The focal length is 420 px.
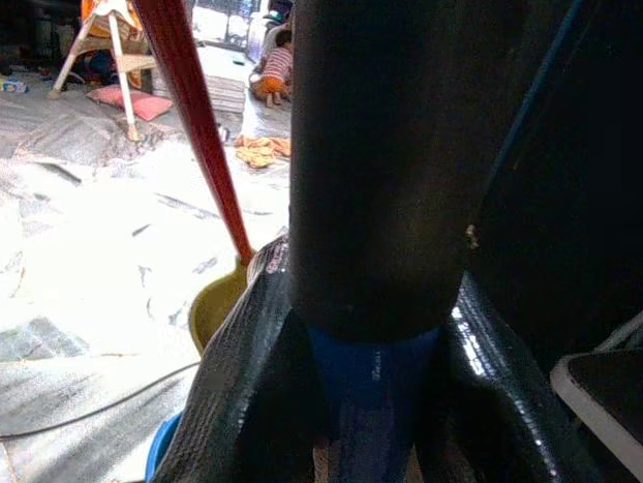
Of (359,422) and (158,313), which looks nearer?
(359,422)

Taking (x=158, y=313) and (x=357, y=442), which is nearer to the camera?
(x=357, y=442)

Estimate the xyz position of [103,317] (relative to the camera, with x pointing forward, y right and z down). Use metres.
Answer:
(1.151, -0.589, 0.203)

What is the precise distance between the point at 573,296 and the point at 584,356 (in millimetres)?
137

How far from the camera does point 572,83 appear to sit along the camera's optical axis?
2.038 ft

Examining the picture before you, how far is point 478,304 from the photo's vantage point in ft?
0.209

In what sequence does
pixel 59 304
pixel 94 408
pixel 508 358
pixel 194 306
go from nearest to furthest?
pixel 508 358, pixel 194 306, pixel 94 408, pixel 59 304

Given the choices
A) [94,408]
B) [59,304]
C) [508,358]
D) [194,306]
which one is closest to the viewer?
[508,358]

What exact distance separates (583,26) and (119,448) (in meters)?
1.102

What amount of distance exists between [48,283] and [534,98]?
1284mm

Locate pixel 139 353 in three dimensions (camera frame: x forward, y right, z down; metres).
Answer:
(1.080, -0.463, 0.282)

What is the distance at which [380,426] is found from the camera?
66 mm

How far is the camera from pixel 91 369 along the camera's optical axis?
1.012m

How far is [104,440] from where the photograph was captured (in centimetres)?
88.5

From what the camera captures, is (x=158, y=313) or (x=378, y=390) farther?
(x=158, y=313)

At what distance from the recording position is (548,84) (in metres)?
0.616

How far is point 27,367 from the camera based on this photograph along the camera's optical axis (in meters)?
0.979

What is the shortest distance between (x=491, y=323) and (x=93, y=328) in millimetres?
1240

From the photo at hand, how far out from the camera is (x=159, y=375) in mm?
1038

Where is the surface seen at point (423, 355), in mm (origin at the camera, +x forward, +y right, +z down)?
(61, 15, 16)

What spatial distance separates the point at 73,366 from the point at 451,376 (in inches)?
45.58

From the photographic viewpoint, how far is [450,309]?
0.061m

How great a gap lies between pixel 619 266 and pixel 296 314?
39.32 inches
